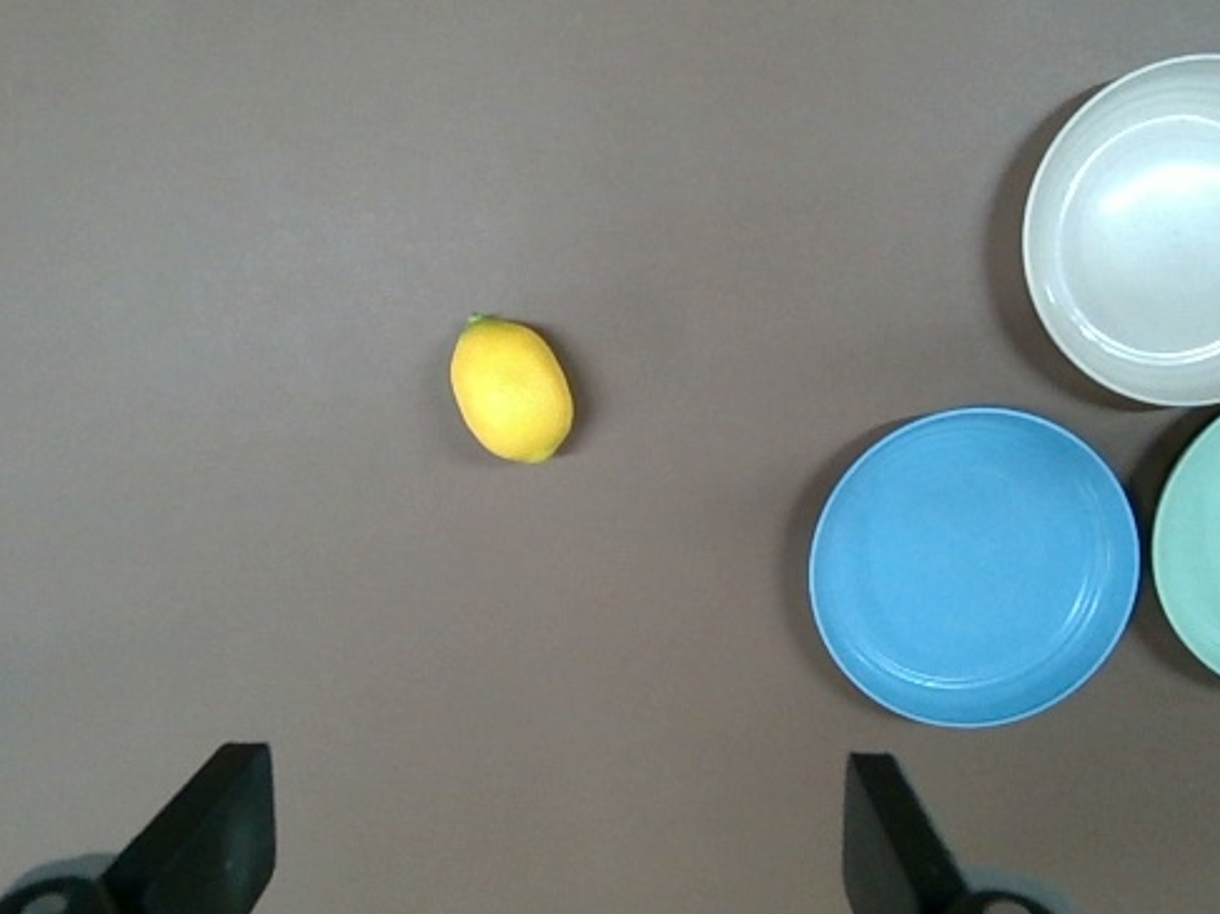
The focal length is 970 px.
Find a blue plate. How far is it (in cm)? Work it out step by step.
Pixel: (973, 567)
Endpoints: (810, 567), (1138, 567)
Size in the image = 1138 - 810 = 328 px
Actual size ≈ 19.6 cm
Distance from the camera = focal length · actual size / size in the image = 970 · 19.6 / 328 = 58.0 cm
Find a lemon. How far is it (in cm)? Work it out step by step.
Pixel: (509, 386)
Endpoints: (512, 321), (512, 459)
Size in the image = 459 - 321 = 138 px
Actual size ≈ 7.9 cm
Distance from the camera = focal length · actual size / size in the image = 970 · 7.9 / 138 = 55.5 cm
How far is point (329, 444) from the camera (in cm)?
60.8
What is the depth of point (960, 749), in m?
0.620
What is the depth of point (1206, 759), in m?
0.615
